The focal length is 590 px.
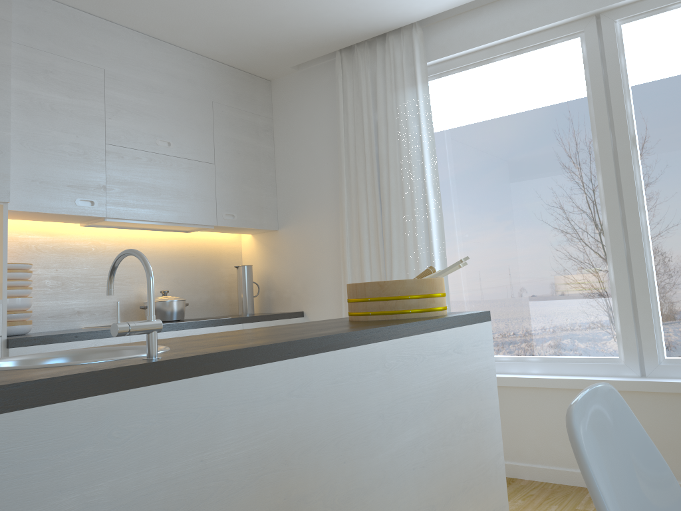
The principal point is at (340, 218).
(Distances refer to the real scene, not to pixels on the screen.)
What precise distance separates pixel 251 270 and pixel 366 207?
1.03m

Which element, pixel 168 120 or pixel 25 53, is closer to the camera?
pixel 25 53

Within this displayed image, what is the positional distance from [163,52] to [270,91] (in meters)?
0.98

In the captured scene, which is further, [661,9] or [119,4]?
[119,4]

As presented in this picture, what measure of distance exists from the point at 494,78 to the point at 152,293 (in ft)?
9.53

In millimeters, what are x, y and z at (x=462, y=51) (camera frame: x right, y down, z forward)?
(741, -1012, 3573)

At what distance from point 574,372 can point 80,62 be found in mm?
3154

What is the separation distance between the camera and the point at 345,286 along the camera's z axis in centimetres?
387

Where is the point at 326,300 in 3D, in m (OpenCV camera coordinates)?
(-0.09, 0.56, 4.05)

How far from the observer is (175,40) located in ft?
12.2

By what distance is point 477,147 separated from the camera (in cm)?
357

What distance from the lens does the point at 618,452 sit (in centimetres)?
81

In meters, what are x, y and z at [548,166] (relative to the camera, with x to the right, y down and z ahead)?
(1.17, -0.29, 3.31)

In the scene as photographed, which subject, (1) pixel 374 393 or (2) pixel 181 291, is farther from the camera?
(2) pixel 181 291

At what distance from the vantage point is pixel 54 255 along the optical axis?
11.0 feet

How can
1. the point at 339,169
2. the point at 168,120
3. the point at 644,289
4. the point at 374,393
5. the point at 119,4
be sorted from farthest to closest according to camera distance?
the point at 339,169 > the point at 168,120 > the point at 119,4 > the point at 644,289 > the point at 374,393

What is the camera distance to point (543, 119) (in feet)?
11.0

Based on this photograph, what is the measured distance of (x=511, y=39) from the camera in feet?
11.3

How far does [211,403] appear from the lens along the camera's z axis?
3.73 feet

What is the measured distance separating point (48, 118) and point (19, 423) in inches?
101

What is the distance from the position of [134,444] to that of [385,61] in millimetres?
3214

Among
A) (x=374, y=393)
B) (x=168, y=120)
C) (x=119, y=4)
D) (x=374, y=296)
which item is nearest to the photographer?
(x=374, y=393)

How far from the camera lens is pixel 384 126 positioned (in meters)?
3.79
